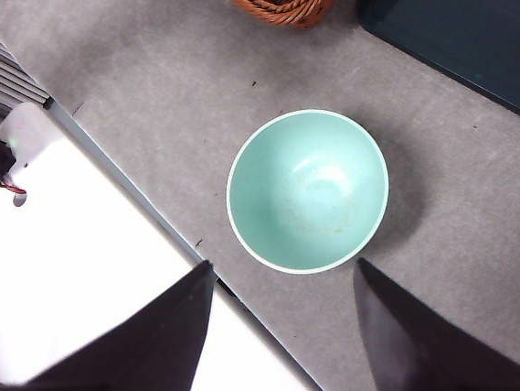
I'd like the distance from the camera to the mint-green bowl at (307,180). Give it in millimeters.
=> 353 mm
Exercise: find the lateral displacement from the fingertips to the mint-green bowl. Give it in millimeters.
=> Right 22 mm
